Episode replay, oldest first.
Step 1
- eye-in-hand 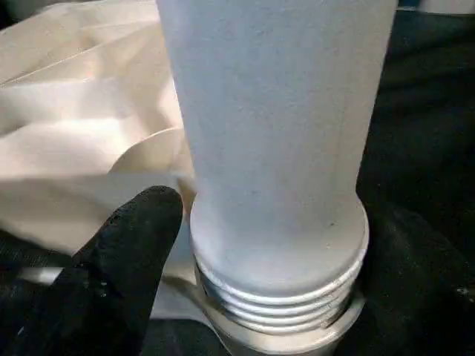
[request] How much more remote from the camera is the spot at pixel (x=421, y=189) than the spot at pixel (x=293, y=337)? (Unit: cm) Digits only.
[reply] 11.7
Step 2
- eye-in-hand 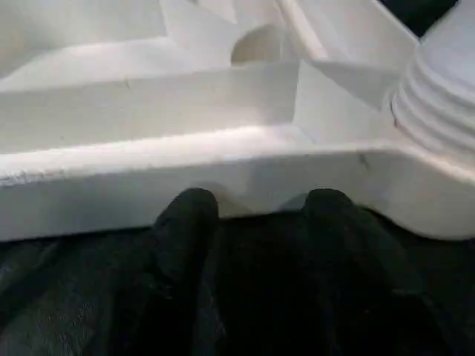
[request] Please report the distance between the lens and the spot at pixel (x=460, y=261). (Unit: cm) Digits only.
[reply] 12.2
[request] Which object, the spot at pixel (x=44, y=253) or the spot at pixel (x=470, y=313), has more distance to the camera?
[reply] spot at pixel (x=44, y=253)
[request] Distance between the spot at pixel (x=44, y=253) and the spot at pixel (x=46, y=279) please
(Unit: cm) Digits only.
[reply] 1.3
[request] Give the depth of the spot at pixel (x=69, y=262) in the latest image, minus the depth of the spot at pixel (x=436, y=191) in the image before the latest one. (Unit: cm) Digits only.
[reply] -5.5
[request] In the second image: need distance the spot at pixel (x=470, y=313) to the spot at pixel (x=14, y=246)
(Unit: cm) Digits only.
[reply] 20.0
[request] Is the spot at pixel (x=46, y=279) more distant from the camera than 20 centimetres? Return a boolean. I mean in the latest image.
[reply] false
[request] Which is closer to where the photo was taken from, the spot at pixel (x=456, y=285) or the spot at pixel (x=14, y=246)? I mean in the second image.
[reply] spot at pixel (x=456, y=285)
